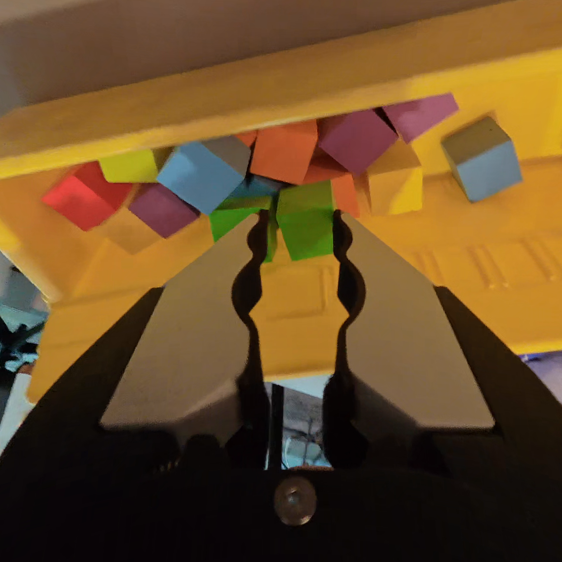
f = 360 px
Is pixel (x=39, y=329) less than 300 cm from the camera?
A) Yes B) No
A)
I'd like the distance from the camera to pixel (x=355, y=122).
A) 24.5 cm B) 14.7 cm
B)
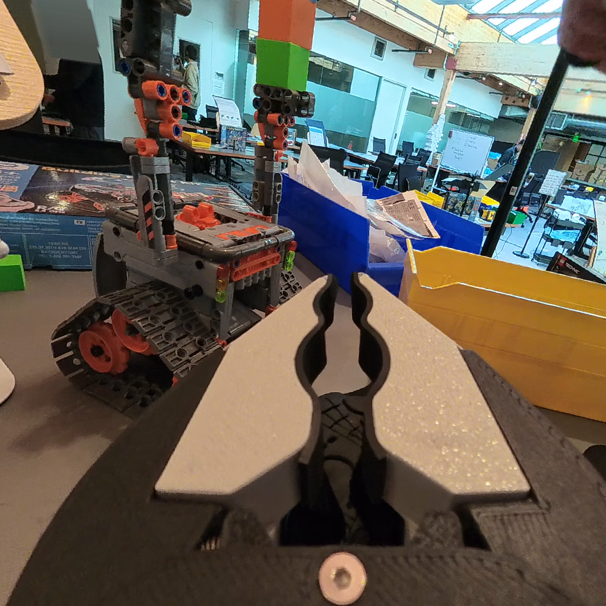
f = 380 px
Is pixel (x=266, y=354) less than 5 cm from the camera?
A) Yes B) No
B)
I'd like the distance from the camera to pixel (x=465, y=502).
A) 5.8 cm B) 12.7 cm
A)
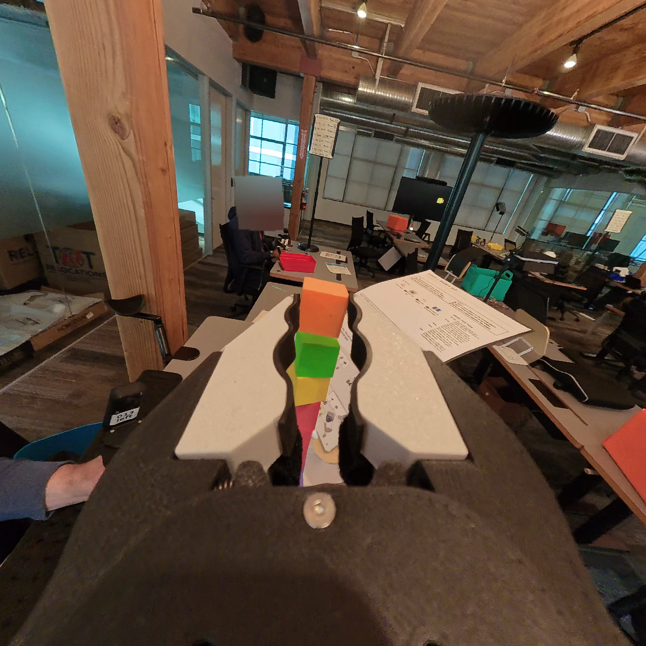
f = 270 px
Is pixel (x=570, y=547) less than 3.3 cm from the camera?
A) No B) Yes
A)
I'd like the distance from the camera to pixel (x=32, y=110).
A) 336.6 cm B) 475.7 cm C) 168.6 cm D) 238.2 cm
C)
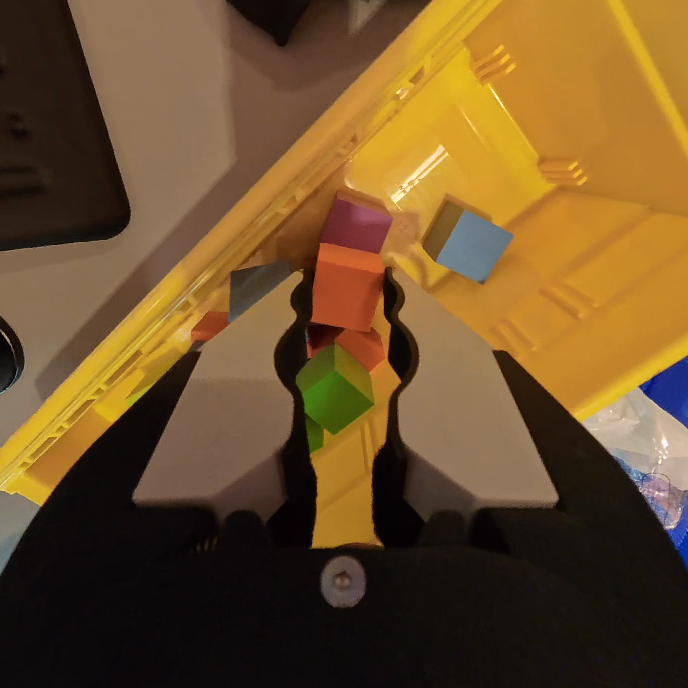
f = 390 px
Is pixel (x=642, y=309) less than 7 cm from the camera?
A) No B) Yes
A)
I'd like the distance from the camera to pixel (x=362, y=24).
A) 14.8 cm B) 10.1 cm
A)
